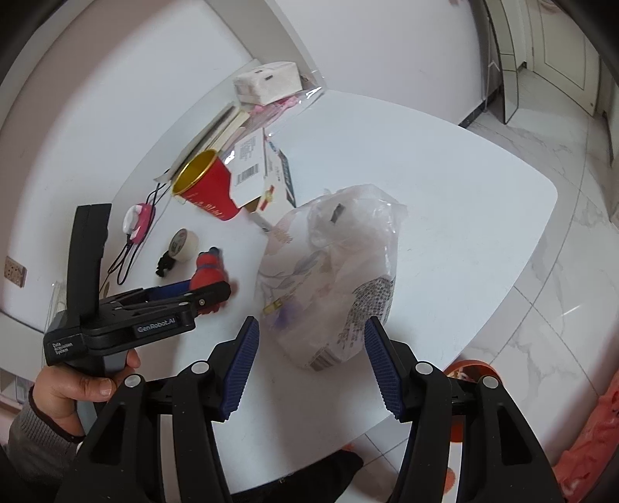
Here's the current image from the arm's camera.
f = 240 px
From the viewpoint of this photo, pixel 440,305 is 15.1 centimeters away.
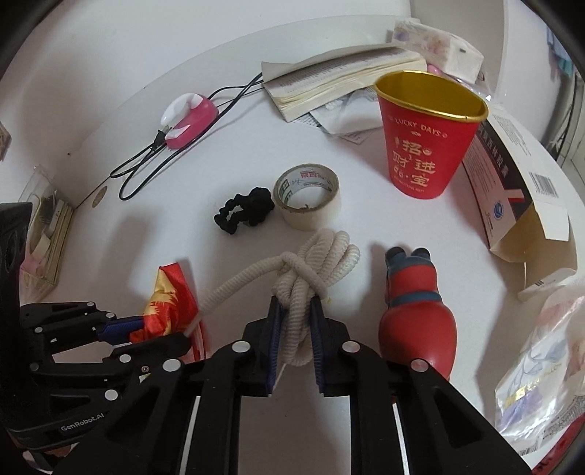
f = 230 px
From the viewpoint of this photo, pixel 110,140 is 26.4 centimeters away.
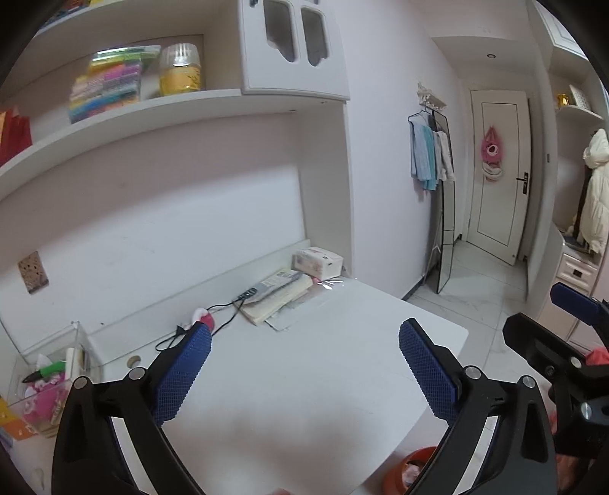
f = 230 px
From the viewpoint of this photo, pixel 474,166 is 208.7 centimeters away.
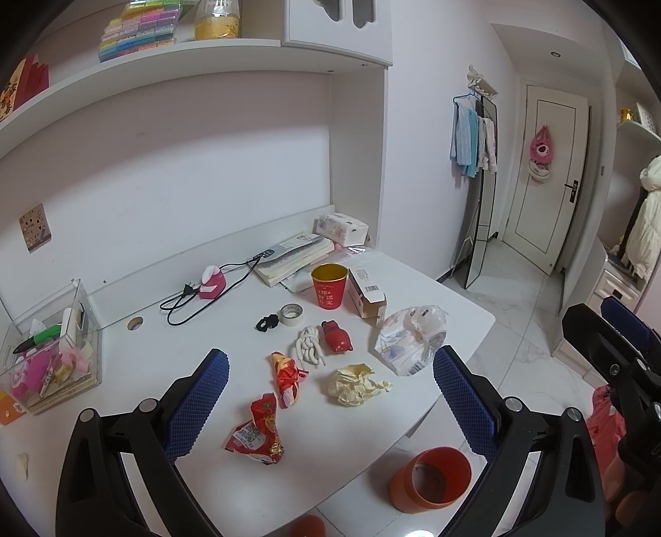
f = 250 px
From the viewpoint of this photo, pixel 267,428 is 28.2 centimeters away.
